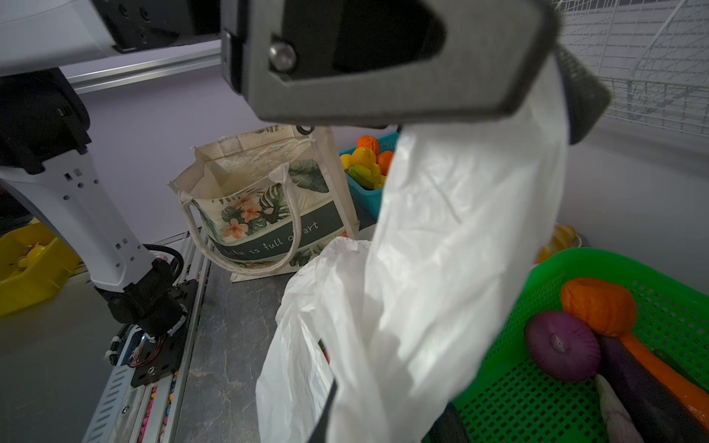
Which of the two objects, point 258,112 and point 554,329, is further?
point 554,329

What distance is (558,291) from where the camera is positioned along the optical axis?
1.137ft

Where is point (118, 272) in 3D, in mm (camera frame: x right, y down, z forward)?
(-351, 81, 363)

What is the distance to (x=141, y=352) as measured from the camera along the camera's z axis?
1.464 ft

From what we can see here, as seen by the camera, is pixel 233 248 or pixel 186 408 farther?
pixel 233 248

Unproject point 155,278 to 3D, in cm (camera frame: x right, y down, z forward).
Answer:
(-33.9, 10.1, 41.5)

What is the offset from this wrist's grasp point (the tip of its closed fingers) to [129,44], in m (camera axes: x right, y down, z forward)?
(-0.168, -0.166, 0.088)

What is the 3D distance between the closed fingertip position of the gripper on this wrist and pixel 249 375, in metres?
0.381

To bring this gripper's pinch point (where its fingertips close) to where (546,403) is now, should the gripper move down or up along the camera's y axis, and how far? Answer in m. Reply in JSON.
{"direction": "down", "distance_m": 0.163}

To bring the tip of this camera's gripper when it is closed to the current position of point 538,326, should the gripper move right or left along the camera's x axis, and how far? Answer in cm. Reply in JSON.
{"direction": "right", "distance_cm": 23.0}

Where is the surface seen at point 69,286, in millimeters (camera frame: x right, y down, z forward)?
(-735, 174, 633)

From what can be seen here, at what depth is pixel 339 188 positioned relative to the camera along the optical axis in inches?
19.38

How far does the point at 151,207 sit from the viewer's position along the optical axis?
667 mm

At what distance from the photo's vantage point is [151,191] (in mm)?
646

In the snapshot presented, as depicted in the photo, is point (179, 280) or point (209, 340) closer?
point (209, 340)

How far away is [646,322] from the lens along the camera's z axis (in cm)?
31.1

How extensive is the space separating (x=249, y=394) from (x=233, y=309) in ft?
0.573

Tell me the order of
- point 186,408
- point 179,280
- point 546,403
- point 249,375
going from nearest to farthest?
point 186,408, point 546,403, point 249,375, point 179,280

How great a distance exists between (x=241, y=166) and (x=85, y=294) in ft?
1.651

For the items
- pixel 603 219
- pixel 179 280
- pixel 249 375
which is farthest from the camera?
pixel 179 280

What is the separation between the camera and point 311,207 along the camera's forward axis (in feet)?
1.444

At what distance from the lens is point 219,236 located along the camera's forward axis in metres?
0.420

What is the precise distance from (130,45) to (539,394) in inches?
20.63

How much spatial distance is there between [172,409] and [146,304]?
15.3cm

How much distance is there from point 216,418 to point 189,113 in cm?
68.2

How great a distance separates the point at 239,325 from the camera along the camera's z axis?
0.462 meters

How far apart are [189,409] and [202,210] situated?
1.226ft
